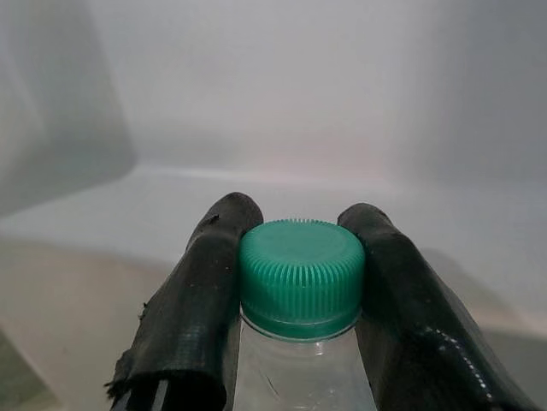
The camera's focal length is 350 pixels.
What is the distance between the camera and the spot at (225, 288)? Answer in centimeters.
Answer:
About 6.4 centimeters from the camera.
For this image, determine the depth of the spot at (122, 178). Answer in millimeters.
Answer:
About 190 millimeters.
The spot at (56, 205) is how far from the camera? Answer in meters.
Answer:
About 0.181 meters from the camera.
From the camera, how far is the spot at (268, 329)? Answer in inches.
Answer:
2.9 inches.
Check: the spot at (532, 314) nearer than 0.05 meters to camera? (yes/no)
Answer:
No
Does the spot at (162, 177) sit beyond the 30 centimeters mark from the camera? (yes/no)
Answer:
No
